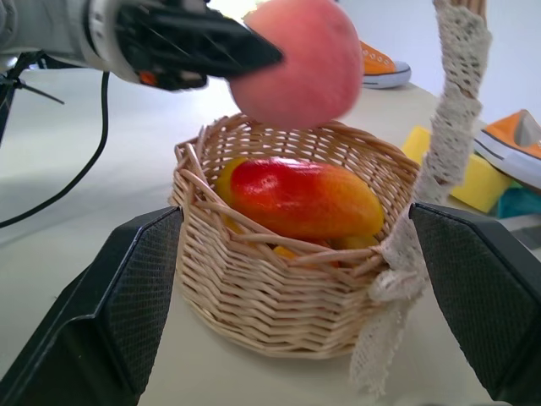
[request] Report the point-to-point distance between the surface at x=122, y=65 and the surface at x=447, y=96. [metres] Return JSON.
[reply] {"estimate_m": 0.186}
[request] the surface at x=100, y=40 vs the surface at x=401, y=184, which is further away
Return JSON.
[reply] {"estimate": "surface at x=401, y=184"}
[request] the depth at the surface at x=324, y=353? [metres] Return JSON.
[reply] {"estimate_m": 0.214}
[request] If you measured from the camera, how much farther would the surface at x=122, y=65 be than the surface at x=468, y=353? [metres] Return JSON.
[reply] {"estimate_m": 0.136}
